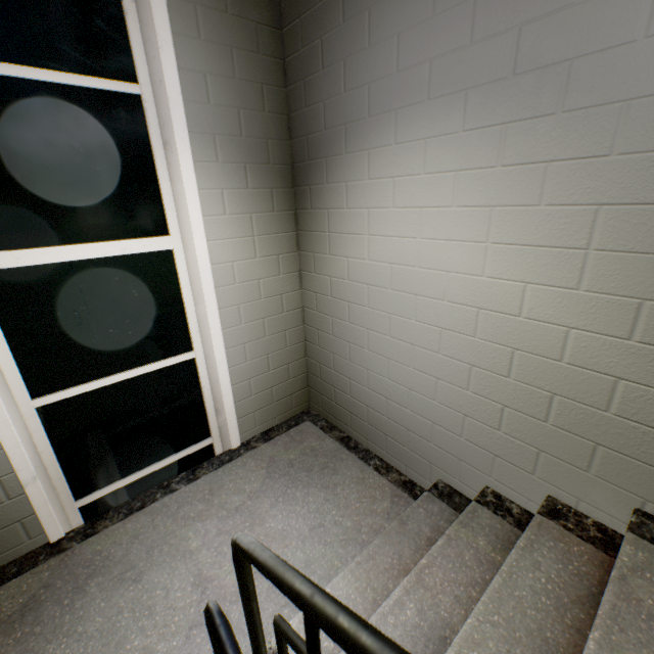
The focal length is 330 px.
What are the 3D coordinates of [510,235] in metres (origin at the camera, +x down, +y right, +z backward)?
(-0.42, 0.84, -1.50)

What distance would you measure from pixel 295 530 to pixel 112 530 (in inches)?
48.0

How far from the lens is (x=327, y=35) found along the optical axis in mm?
1986

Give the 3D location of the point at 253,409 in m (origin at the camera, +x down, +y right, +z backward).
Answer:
(0.73, -0.65, -2.91)

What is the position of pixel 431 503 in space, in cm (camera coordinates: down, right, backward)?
(111, 66, -206)

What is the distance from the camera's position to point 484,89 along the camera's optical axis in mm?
1428

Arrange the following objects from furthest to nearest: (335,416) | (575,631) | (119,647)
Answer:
(335,416) → (119,647) → (575,631)

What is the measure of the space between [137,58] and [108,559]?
118 inches

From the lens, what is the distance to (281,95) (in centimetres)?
237

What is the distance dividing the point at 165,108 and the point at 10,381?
6.10 feet

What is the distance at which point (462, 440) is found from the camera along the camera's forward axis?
201 centimetres

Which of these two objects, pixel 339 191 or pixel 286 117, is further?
pixel 286 117

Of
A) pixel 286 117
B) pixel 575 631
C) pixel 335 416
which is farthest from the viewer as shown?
pixel 335 416

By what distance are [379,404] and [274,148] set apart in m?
2.08

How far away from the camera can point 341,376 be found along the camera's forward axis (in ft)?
9.18

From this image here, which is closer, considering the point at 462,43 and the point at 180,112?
the point at 462,43

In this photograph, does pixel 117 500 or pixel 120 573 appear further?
pixel 117 500

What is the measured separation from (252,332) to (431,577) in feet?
6.47

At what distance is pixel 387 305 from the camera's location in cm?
219

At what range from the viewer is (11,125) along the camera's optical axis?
5.54 ft

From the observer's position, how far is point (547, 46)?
123 cm

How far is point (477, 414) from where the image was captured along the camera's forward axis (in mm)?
1880

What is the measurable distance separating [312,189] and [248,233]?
58 cm
